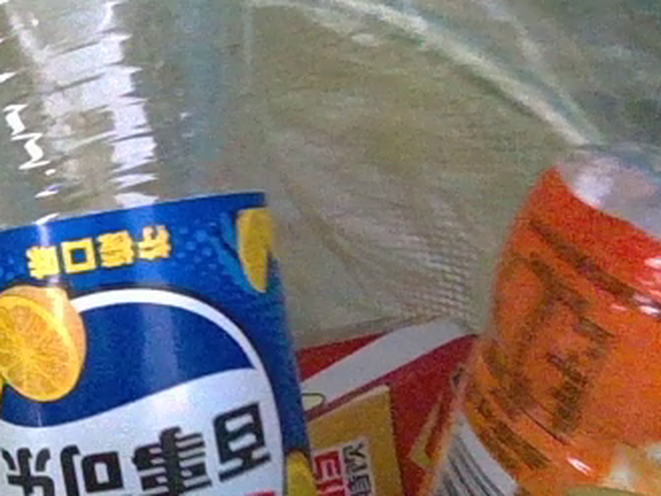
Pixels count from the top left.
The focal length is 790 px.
Judge whether the blue-red-labelled bottle at pixel (x=134, y=410) lies more than 300 mm away from the camera.
Answer:
no
Which one's further back, the orange bottle at pixel (x=627, y=369) or the spot at pixel (x=321, y=317)? Tell me briefly.
Answer:
That's the spot at pixel (x=321, y=317).
From the orange bottle at pixel (x=627, y=369), how far is the blue-red-labelled bottle at pixel (x=134, y=410) (mm)? Tell me briefly.
Answer:
Roughly 73 mm.
How far away from the viewer does the spot at pixel (x=182, y=309) sit (mm)? Tell me briefly.
Answer:
It's about 125 mm away.
How far is the spot at pixel (x=502, y=486) from where the picture was taken (mm)? Tell me briefly.
Answer:
The spot at pixel (x=502, y=486) sits about 135 mm away.
How far is the spot at pixel (x=172, y=160) from where the picture was taken (mm)? Tell me briefly.
Answer:
Its depth is about 132 mm.
